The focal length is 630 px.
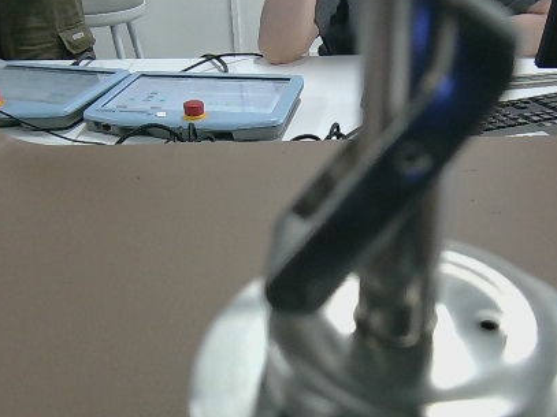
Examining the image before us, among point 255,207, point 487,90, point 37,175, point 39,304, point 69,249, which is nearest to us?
point 487,90

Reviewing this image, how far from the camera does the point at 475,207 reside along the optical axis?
0.511 meters

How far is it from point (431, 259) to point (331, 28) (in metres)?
1.266

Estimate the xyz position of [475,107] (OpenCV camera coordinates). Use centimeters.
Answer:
(3.1, -1.6, 9.9)

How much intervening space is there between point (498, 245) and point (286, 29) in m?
0.844

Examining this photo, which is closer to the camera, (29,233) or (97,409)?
(97,409)

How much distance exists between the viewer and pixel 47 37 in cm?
158.9

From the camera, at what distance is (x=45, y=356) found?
14.65 inches

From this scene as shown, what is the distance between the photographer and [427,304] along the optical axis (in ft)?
0.397

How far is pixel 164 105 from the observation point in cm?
96.6

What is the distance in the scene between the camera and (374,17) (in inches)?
4.07

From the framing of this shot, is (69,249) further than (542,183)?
No

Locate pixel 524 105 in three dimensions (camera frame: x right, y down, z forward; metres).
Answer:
(0.374, -0.156, 0.951)

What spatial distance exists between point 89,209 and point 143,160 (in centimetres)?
10.0

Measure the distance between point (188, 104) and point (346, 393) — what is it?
824mm

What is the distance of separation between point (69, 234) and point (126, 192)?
76mm

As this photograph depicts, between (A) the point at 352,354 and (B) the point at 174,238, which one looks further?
(B) the point at 174,238

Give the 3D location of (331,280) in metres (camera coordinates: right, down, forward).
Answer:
(0.010, 0.014, 0.117)

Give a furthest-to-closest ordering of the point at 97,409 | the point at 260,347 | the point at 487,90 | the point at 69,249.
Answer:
1. the point at 69,249
2. the point at 97,409
3. the point at 260,347
4. the point at 487,90

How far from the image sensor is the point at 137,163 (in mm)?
610

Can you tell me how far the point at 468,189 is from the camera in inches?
21.32

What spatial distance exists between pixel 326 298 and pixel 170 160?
510mm

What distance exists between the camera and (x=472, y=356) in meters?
0.118
